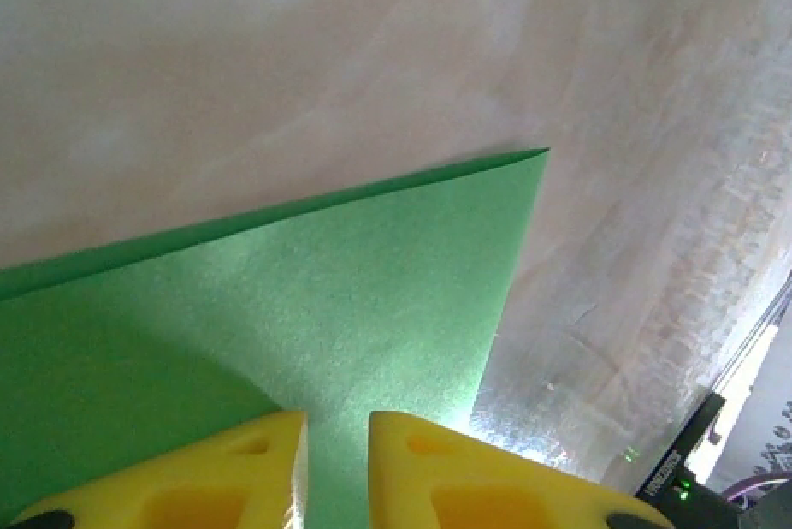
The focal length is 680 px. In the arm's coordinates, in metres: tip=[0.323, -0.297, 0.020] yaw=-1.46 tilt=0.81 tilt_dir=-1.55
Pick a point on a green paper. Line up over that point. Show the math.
Green paper: at (310, 314)
Going straight down, the gripper lands at: (314, 426)
Gap right in the picture ≈ -0.001 m
Gap up in the picture ≈ 0.021 m
Picture right, in the arm's axes = (cos(yaw), sin(yaw)) = (cos(-1.46), sin(-1.46)) = (0.111, -0.994)
Picture up, in the arm's axes = (-sin(yaw), cos(yaw)) = (0.994, 0.111)
Move = gap right · picture right + gap up · picture up = -0.001 · (0.111, -0.994) + 0.021 · (0.994, 0.111) = (0.021, 0.003) m
Goal = tip + move = (0.323, -0.297) + (0.021, 0.003) = (0.344, -0.294) m
Length of the move = √(0.021² + 0.003²) = 0.021 m
Lined up before moving (within 0.02 m)? 0.021 ≥ 0.02, so no
